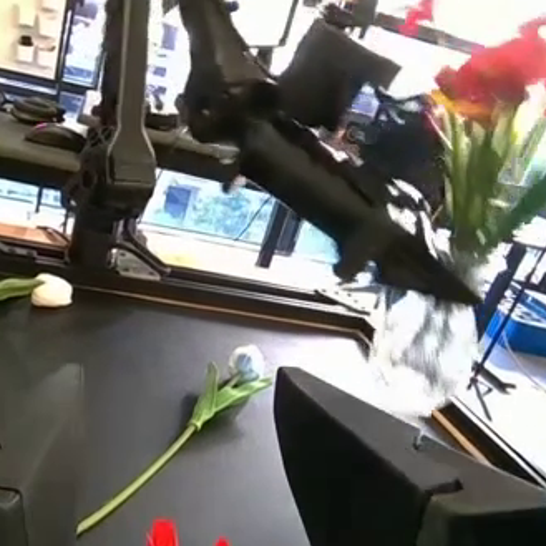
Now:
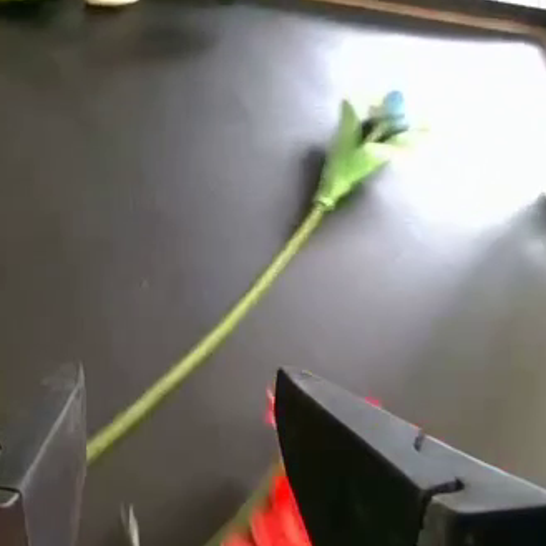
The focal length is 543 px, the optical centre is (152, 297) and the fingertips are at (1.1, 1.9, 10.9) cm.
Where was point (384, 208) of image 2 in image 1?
[238, 430]
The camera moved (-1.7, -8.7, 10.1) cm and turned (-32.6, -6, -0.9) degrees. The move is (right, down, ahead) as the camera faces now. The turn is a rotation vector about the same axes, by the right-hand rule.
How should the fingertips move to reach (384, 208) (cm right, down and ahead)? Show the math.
Match in image 1: (238, 430)
Lens distortion: small
Corrected for the turn = (238, 430) rotated by (32.6, 6, 0.9) degrees = (302, 113)
Disparity in y = 113 - 208 = -95 px
Pixels from centre = 113 - 297 = -184 px
Depth = (focal length · move down - pixels from centre · move ahead) / disparity = (543 · (-8.7) - (-184) · 10.1) / (-95) = (-4724.1 - (-1858.4)) / (-95) = -2865.7 / (-95) = 30.2 cm
Right of the camera = (x - centre x) · depth / focal length = (384 - 152) · 30.2 / 543 = 12.9 cm
Down from the camera = (y - centre y) · depth / focal length = (208 - 297) · 30.2 / 543 = -4.9 cm
Offset = (right, down, depth) - fingertips = (12.9, -4.9, 30.2) - (1.1, 1.9, 10.9) = (11.8, -6.8, 19.3) cm
Between the fingers? no
